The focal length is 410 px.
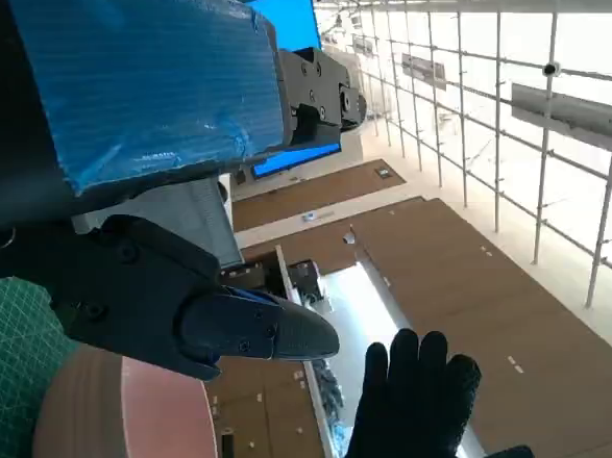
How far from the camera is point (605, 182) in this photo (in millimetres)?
2934

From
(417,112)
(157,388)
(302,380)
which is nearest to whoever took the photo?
(157,388)

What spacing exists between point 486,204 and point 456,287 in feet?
4.597

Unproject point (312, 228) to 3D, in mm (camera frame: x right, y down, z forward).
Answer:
(63, -4, 4310)

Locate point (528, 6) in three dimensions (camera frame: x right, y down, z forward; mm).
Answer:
(1574, -1579, 2952)

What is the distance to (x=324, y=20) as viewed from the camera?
5307mm

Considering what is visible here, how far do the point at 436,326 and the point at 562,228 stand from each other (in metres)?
1.514

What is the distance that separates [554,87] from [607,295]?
1.545m

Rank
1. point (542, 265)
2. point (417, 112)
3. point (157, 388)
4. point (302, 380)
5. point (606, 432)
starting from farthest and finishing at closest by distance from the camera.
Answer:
point (417, 112), point (542, 265), point (302, 380), point (606, 432), point (157, 388)

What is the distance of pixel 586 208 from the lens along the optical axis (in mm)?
3125

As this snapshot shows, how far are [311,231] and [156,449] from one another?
3966mm

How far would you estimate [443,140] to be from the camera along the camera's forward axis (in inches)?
183.01

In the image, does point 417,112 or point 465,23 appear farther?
point 417,112

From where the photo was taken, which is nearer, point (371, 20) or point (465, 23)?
point (465, 23)

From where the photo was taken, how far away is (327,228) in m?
4.247

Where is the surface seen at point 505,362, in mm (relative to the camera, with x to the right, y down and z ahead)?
(1194, 805, 2453)

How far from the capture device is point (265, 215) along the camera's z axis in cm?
478.3

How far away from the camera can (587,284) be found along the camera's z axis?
3.006 metres

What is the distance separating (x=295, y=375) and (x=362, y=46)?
14.141 feet

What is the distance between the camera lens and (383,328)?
3015mm

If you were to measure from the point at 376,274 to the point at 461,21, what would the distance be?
7.985ft

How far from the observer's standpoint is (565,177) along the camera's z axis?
10.643 feet

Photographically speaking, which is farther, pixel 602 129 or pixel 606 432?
pixel 602 129
